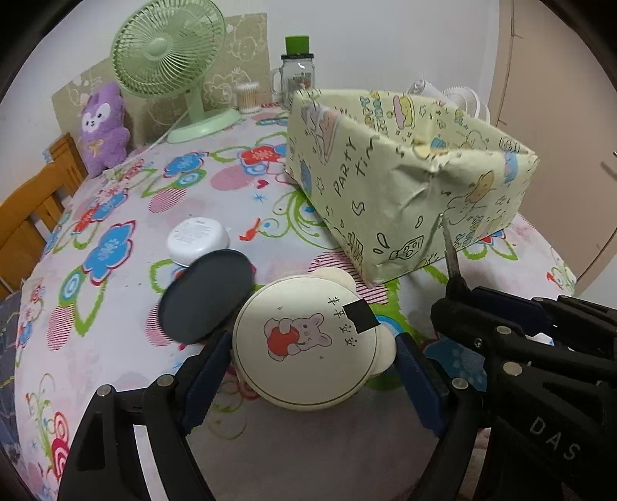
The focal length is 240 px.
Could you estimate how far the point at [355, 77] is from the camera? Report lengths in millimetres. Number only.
532
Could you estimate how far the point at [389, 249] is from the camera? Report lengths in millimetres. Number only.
121
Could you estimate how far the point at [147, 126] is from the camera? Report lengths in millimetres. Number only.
410
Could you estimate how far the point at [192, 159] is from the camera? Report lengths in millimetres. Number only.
303
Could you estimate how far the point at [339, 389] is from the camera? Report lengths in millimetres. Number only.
95
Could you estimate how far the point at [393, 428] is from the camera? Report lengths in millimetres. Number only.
102
